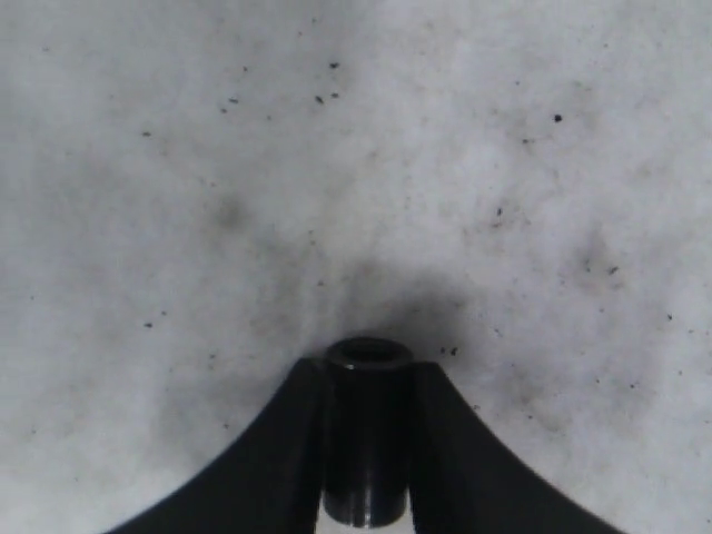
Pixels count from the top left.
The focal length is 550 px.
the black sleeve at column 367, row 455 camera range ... 102 millimeters
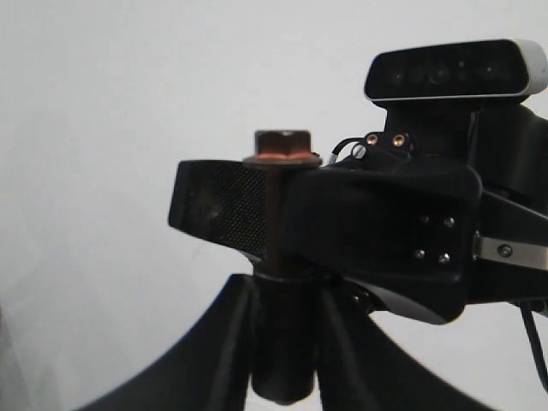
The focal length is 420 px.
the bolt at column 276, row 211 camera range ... 103 millimeters
